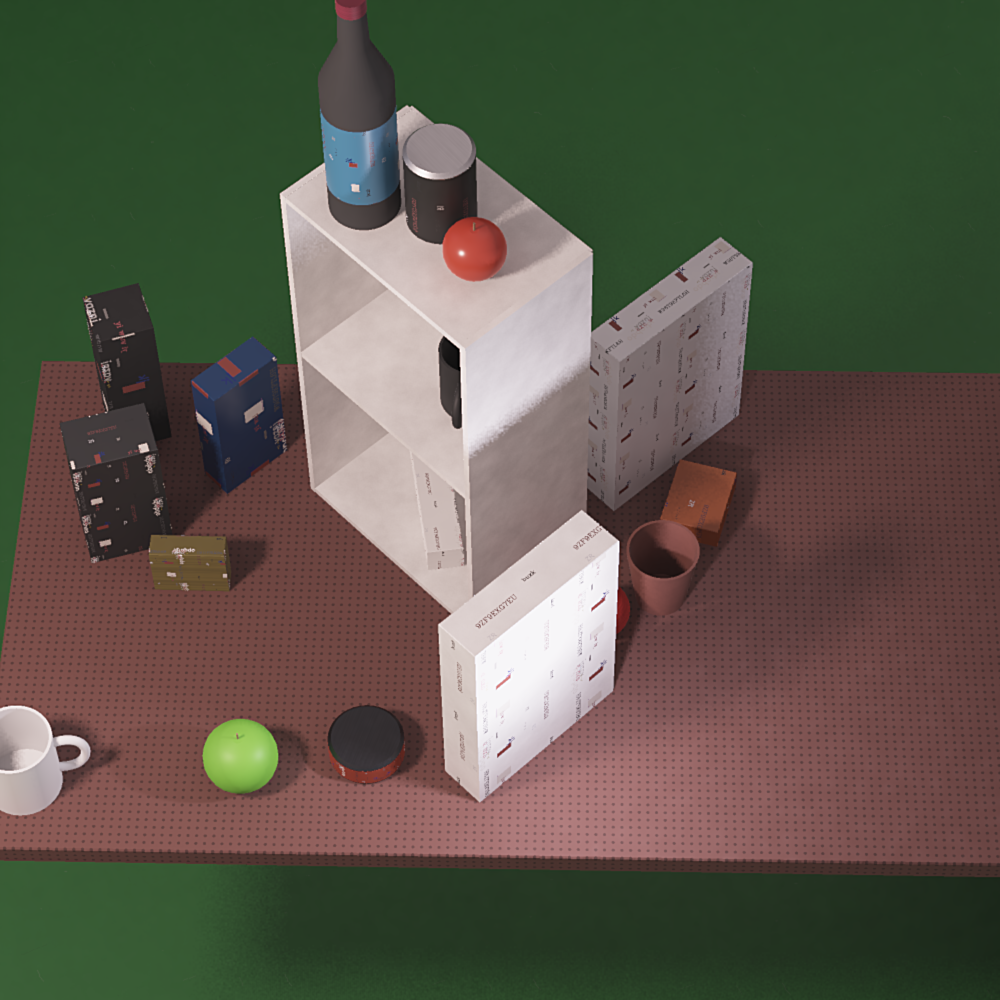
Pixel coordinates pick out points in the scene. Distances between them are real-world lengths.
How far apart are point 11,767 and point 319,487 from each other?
1.641 ft

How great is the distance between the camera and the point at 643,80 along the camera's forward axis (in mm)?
4996

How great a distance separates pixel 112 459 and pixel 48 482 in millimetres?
238

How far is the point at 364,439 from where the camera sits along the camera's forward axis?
3598 millimetres

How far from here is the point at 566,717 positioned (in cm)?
337.8

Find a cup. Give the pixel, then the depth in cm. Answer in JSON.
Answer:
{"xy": [662, 565], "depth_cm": 350.4}

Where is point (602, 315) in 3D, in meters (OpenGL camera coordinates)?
(0.159, 0.286, -4.714)

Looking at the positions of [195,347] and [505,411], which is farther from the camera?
[195,347]

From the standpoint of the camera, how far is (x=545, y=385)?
10.553ft

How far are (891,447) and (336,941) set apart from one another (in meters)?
1.065

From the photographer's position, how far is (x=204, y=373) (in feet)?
11.361

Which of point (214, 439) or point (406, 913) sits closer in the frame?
point (214, 439)

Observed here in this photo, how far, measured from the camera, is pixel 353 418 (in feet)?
11.639

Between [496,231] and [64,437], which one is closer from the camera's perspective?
[496,231]

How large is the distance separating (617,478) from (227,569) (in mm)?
462

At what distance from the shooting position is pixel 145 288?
4.754m

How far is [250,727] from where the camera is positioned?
332.3 cm

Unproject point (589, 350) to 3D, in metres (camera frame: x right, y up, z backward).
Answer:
(0.095, 0.159, -3.240)
